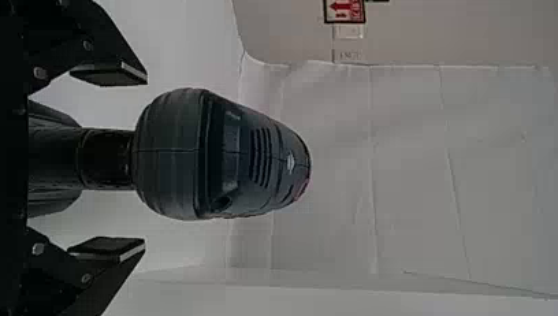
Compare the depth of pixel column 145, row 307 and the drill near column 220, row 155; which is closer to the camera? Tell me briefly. The drill near column 220, row 155.
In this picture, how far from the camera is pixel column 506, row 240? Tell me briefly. It's 80.1cm away.
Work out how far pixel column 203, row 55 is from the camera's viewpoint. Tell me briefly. 56.1cm from the camera.
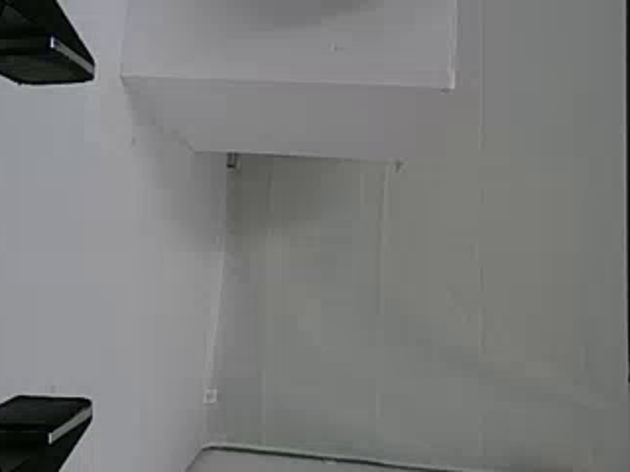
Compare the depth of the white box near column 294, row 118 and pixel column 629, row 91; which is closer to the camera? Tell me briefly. The white box near column 294, row 118.
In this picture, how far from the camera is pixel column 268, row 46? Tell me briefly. It's 50.1cm away.
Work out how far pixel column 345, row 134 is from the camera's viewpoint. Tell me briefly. 65.3cm from the camera.
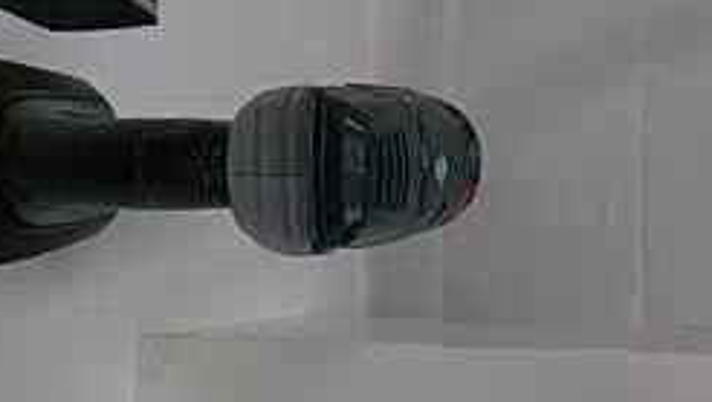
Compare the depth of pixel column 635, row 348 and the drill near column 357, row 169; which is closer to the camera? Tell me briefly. The drill near column 357, row 169.
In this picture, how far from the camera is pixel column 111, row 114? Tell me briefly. It's 25.4cm away.
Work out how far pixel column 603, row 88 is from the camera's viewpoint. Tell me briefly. 88.6cm from the camera.
